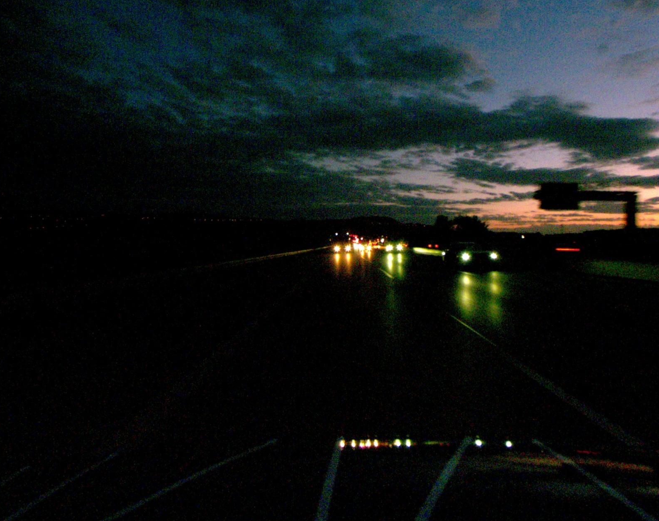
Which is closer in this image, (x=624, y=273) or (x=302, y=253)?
(x=624, y=273)

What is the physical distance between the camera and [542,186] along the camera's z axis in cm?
3973

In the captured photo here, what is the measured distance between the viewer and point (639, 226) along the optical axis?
39.6 m

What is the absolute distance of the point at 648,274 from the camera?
1227 cm

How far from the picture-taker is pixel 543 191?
130 ft

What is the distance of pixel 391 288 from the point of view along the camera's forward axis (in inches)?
525

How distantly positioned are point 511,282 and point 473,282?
1.37 metres

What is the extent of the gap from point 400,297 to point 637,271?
8.72 metres

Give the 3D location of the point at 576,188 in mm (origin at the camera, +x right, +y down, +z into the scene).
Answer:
(26532, -7699, 39495)

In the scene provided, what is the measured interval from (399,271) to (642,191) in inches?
1432

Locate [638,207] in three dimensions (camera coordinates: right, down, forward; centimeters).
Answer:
(3348, -569, 3966)

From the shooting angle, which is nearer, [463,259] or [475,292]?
[475,292]

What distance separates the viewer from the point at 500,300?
10.2 metres

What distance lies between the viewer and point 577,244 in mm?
37228

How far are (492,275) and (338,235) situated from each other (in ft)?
158

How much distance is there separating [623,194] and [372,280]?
38823 mm

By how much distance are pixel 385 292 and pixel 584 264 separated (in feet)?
31.2

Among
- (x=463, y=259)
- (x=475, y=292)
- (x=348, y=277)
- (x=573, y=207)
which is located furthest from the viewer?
(x=573, y=207)

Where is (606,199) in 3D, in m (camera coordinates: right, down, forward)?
(30.37, -6.61, 40.20)

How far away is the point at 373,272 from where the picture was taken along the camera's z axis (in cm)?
2069

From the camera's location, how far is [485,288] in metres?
12.8

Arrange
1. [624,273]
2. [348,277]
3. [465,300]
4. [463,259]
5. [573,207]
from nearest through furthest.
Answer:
[465,300] → [624,273] → [348,277] → [463,259] → [573,207]
